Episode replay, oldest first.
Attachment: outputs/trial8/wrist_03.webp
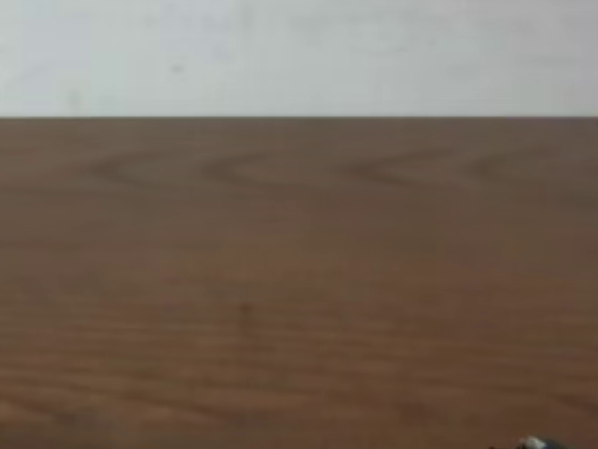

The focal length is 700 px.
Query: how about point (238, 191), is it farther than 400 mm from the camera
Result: yes
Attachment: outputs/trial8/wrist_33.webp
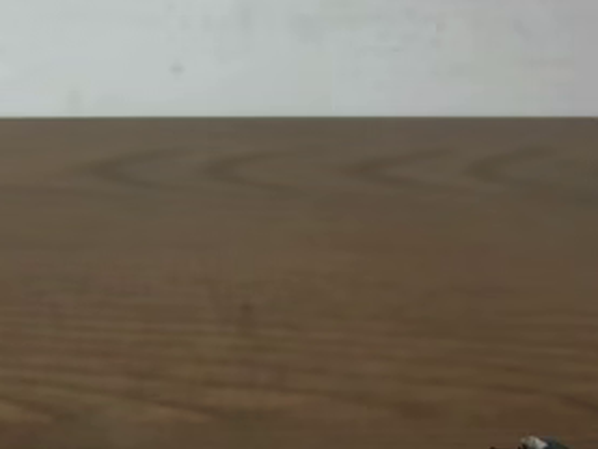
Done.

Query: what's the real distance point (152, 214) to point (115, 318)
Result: 113 mm
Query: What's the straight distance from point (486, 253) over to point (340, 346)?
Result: 144 mm
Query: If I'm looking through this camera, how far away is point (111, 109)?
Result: 601 mm
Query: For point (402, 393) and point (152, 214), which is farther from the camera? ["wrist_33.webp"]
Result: point (152, 214)
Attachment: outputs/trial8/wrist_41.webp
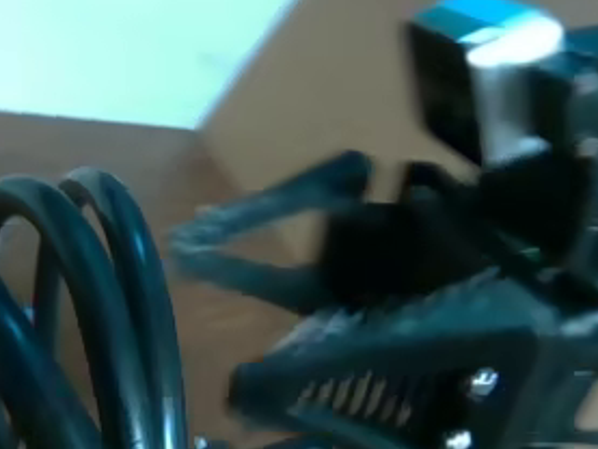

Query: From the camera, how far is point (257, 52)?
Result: 1045 mm
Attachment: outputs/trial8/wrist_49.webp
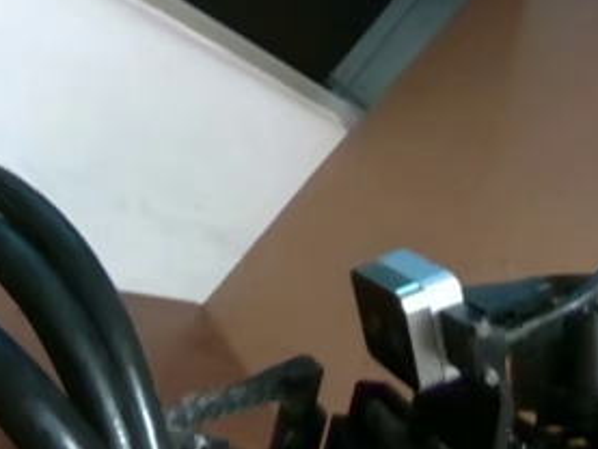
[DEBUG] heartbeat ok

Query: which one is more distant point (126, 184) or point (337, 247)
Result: point (337, 247)
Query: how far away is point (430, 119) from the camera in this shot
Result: 1006 mm
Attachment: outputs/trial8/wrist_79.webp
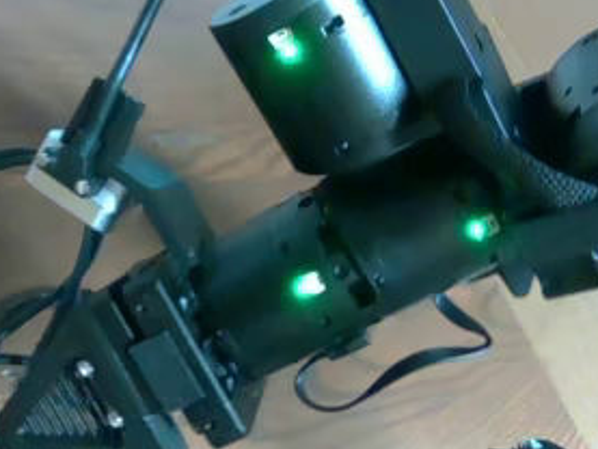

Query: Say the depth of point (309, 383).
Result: 615 mm
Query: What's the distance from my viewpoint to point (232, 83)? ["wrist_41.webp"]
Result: 1068 mm
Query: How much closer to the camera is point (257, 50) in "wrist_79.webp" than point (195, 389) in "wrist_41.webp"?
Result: 448 mm
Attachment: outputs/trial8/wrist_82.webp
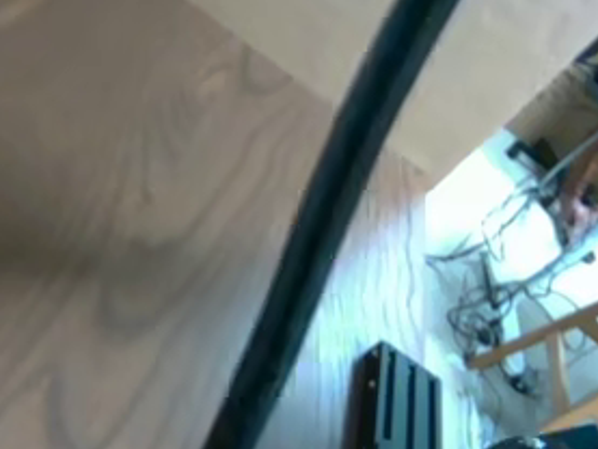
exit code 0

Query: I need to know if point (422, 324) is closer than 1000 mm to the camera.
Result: yes
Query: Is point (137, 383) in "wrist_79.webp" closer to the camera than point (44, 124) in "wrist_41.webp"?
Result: yes
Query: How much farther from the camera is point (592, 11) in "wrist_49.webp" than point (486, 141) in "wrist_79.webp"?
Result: 703 mm
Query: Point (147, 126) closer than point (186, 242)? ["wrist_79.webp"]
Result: no
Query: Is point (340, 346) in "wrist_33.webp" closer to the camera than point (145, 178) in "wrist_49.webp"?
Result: yes
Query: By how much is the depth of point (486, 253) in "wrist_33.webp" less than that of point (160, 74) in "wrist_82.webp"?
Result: 186 mm
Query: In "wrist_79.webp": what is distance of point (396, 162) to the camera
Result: 249 mm
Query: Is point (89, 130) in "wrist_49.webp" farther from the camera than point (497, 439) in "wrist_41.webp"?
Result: yes
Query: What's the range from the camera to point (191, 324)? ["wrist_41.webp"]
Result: 730 mm
